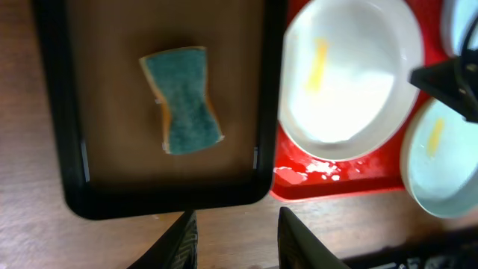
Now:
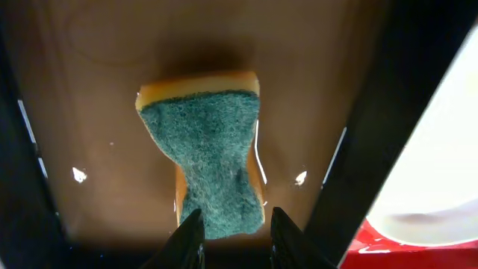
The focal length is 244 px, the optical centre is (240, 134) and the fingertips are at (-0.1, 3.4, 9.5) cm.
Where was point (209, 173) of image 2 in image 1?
[183, 99]
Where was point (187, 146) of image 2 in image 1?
[169, 81]
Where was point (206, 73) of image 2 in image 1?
[177, 49]
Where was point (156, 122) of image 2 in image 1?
[152, 67]
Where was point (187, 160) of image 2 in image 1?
[170, 90]
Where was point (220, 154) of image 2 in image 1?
[188, 86]
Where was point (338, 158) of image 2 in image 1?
[260, 99]
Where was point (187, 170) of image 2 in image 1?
[171, 98]
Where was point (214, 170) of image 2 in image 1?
[186, 97]
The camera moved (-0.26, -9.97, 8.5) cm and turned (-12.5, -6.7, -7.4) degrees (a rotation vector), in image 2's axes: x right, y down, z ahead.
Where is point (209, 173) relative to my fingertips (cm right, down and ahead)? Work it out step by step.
Match in image 1: (183, 99)
Lens distortion: small
Corrected for the turn = (183, 99) rotated by (12.5, 6.7, 7.4) degrees = (219, 38)
Disparity in y = 38 - 173 = -135 px
Pixels from centre = 38 - 134 = -96 px
Depth = (focal length * move down - pixels from centre * move ahead) / disparity = (244 * (-9.97) - (-96) * 8.5) / (-135) = (-2432.68 - (-816)) / (-135) = -1616.68 / (-135) = 12.0 cm
Right of the camera = (x - centre x) * depth / focal length = (209 - 240) * 12.0 / 244 = -1.5 cm
Down from the camera = (y - centre y) * depth / focal length = (173 - 134) * 12.0 / 244 = 1.9 cm
Offset = (right, down, depth) - fingertips = (-1.5, 1.9, 12.0) - (-0.1, 3.4, 9.5) = (-1.4, -1.5, 2.5) cm
If I closed now, would that point be between the fingertips? no
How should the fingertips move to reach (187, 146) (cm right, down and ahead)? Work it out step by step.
Match in image 1: (169, 81)
Lens distortion: small
Corrected for the turn = (169, 81) rotated by (12.5, 6.7, 7.4) degrees = (206, 16)
Disparity in y = 16 - 146 = -130 px
Pixels from centre = 16 - 134 = -118 px
Depth = (focal length * move down - pixels from centre * move ahead) / disparity = (244 * (-9.97) - (-118) * 8.5) / (-130) = (-2432.68 - (-1003)) / (-130) = -1429.68 / (-130) = 11.0 cm
Right of the camera = (x - centre x) * depth / focal length = (187 - 240) * 11.0 / 244 = -2.4 cm
Down from the camera = (y - centre y) * depth / focal length = (146 - 134) * 11.0 / 244 = 0.5 cm
Offset = (right, down, depth) - fingertips = (-2.4, 0.5, 11.0) - (-0.1, 3.4, 9.5) = (-2.3, -2.9, 1.5) cm
If I closed now, would that point be between the fingertips? no
